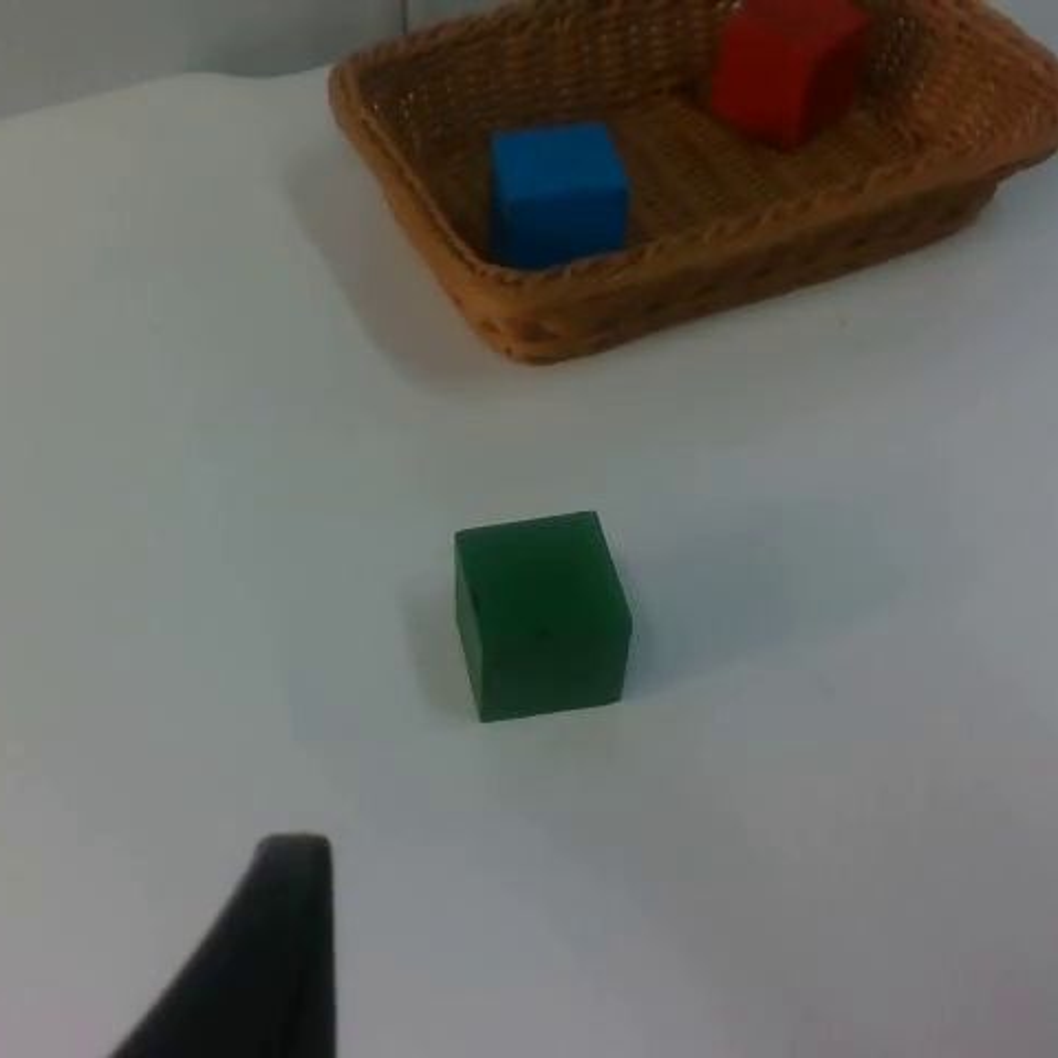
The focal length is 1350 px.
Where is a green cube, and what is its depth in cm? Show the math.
Pixel: (543, 607)
Endpoints: (529, 520), (558, 710)
Apparent span = √((558 - 529)² + (710 - 520)²) = 192 px
Physical span ≈ 6.5 cm
Depth = focal length × physical span / apparent span = 1350 × 6.5 / 192 = 45.7 cm
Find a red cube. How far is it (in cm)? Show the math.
Pixel: (792, 56)
Endpoints: (721, 55), (856, 83)
Apparent span = √((856 - 721)² + (83 - 55)²) = 138 px
Physical span ≈ 6.6 cm
Depth = focal length × physical span / apparent span = 1350 × 6.6 / 138 = 64.6 cm
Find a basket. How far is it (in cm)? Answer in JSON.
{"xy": [739, 221], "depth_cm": 52.8}
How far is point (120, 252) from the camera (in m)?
0.642
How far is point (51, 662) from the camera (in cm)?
48.9
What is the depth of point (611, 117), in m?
0.668
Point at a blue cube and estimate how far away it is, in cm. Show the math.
Pixel: (558, 177)
Endpoints: (494, 197), (629, 197)
Apparent span = 629 - 494 = 135 px
Physical span ≈ 5.5 cm
Depth = focal length × physical span / apparent span = 1350 × 5.5 / 135 = 55.0 cm
